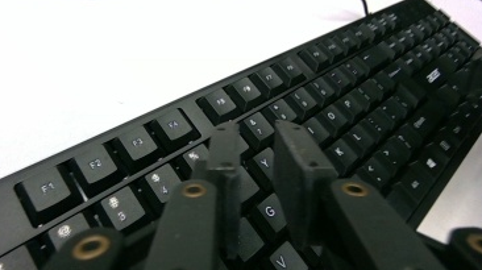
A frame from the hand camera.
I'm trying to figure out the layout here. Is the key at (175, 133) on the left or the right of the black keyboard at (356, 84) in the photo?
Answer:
left
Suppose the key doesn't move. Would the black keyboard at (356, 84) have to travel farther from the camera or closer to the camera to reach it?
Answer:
closer
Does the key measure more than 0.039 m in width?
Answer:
no
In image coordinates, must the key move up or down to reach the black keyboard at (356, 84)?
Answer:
up
